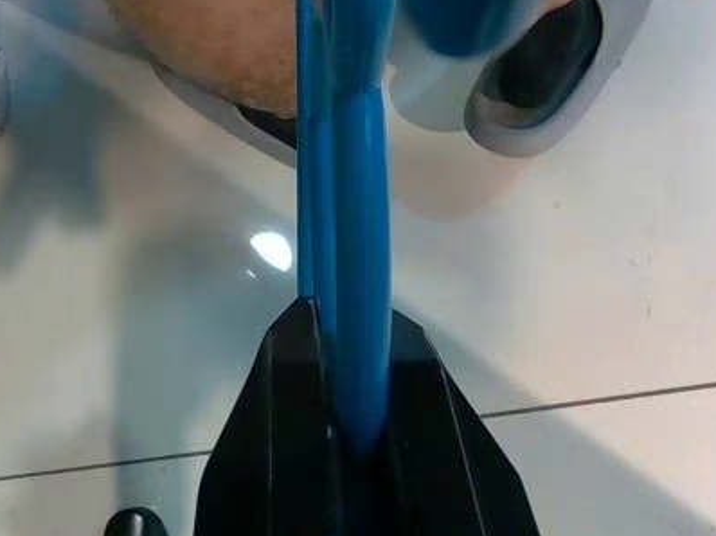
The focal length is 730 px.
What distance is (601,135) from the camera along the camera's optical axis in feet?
2.30

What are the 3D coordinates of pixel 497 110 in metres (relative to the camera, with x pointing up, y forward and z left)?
(0.135, 0.634, -0.119)

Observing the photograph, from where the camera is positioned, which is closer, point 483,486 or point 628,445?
point 483,486

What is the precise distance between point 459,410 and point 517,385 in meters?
0.62

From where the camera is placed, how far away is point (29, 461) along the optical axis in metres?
0.73

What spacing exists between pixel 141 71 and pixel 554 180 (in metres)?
0.46

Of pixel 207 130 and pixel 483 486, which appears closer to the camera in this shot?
pixel 483 486

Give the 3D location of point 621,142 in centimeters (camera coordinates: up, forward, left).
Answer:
(11.6, 69.7, -24.2)

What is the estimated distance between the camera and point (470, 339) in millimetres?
690

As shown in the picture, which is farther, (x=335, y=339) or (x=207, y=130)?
(x=207, y=130)

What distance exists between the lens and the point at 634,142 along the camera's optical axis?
2.283ft

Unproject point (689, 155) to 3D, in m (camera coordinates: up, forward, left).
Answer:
(0.103, 0.689, -0.298)

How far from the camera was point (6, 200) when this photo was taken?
31.15 inches

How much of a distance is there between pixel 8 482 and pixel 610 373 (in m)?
0.60

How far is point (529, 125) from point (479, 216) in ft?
0.34

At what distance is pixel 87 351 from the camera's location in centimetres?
73.9

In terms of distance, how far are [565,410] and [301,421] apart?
0.64 meters

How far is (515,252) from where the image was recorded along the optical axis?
696 millimetres

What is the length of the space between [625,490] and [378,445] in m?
0.65

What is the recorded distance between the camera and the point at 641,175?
27.23 inches

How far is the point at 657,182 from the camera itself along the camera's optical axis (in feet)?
2.26
